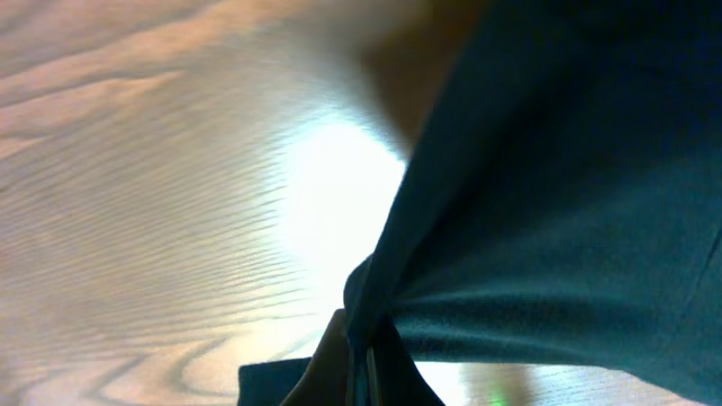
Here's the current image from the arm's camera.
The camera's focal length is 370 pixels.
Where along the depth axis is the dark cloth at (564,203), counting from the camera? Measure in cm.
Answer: Roughly 19.2 centimetres from the viewpoint.
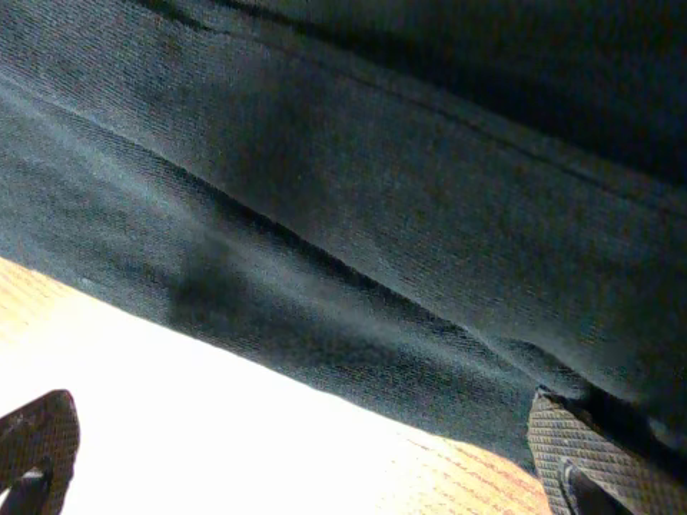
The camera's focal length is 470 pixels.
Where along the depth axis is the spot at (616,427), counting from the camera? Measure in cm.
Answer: Roughly 9.4 centimetres from the viewpoint.
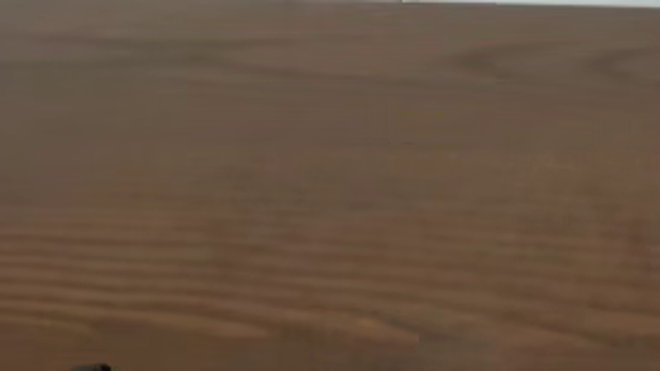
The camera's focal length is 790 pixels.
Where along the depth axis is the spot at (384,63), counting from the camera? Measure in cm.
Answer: Roughly 51.6 centimetres from the viewpoint.
